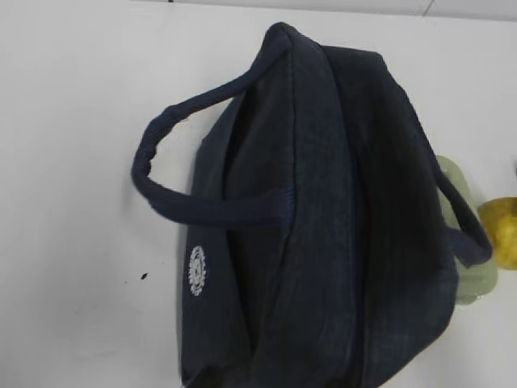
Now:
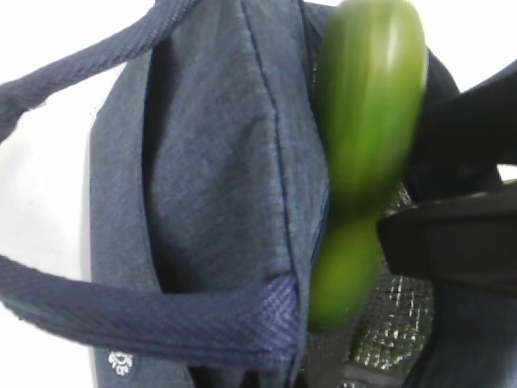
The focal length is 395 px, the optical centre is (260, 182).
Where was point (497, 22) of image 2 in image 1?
out of view
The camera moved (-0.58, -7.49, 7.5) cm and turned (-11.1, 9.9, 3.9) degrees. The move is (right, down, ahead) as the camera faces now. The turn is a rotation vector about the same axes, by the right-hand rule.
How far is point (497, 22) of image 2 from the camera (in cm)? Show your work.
Match in image 1: out of view, so can't triangulate
Estimated depth ≈ 44.7 cm
